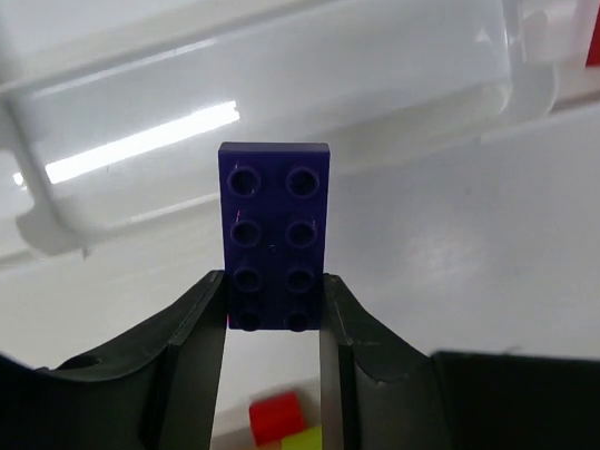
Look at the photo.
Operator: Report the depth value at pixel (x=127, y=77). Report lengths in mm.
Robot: approximately 221 mm
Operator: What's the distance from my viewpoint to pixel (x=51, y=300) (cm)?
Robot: approximately 25.1 cm
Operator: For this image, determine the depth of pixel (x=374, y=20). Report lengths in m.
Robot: approximately 0.224 m
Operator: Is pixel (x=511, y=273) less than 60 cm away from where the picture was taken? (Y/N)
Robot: Y
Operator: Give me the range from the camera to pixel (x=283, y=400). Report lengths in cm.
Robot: approximately 27.4 cm
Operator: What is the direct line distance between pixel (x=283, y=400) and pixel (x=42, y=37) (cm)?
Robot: approximately 24.3 cm
